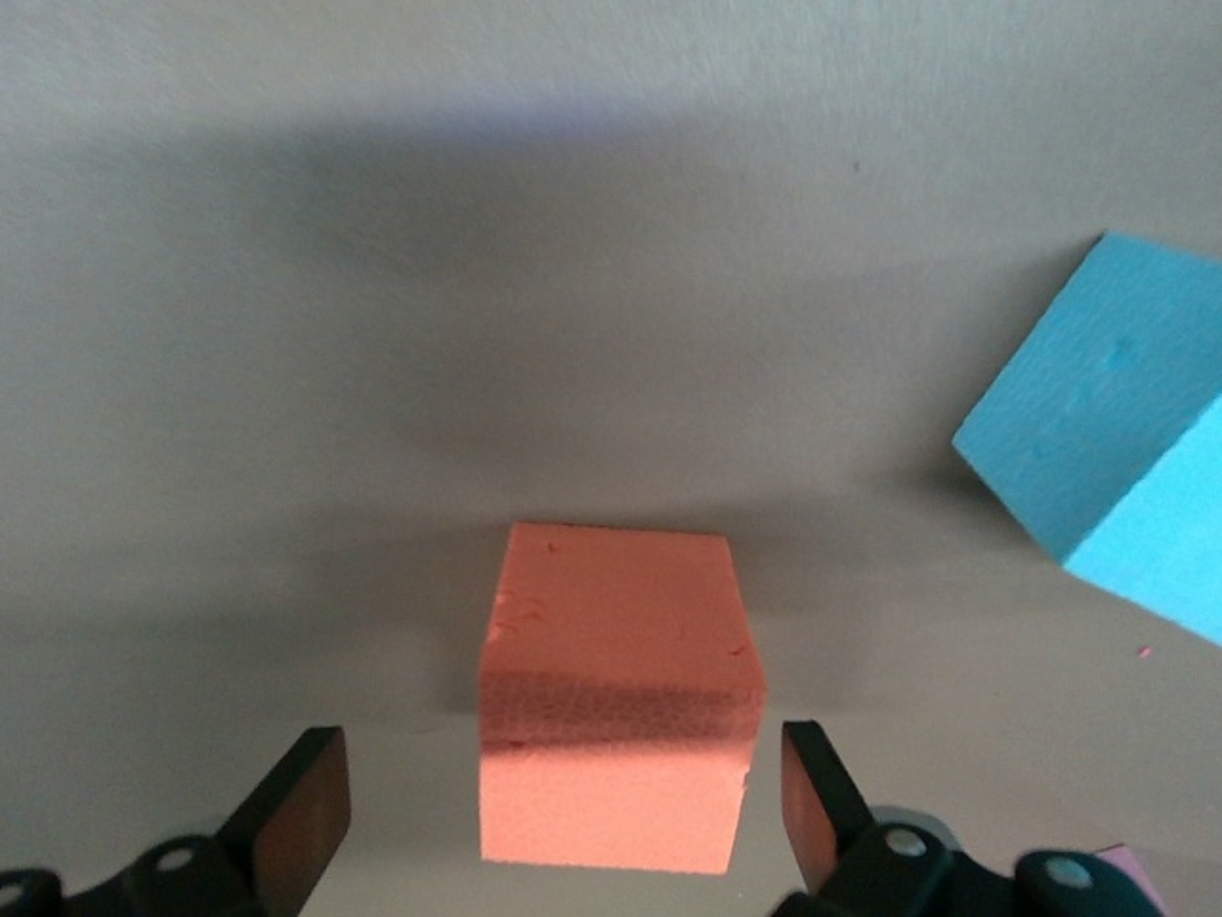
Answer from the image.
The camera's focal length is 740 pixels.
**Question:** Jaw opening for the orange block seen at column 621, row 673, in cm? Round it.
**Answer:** 6 cm

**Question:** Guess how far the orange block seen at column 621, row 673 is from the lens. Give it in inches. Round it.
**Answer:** 6 in

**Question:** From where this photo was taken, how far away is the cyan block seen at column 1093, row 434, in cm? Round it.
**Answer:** 15 cm

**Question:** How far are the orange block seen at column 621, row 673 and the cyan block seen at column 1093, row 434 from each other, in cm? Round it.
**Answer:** 11 cm

